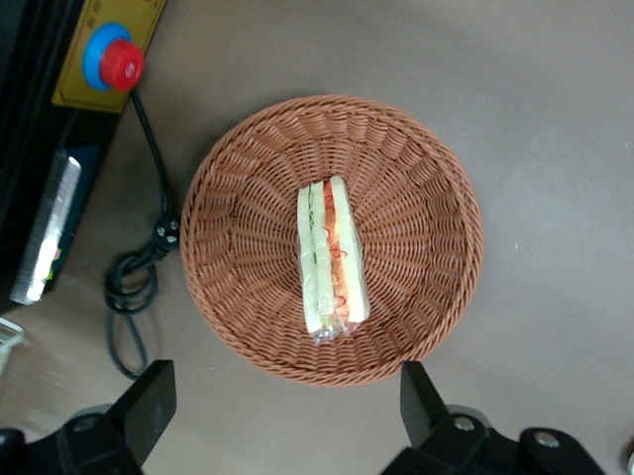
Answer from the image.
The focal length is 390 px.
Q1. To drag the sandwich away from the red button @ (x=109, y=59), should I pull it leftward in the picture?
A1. no

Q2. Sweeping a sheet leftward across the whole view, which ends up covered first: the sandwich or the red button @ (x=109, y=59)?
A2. the sandwich

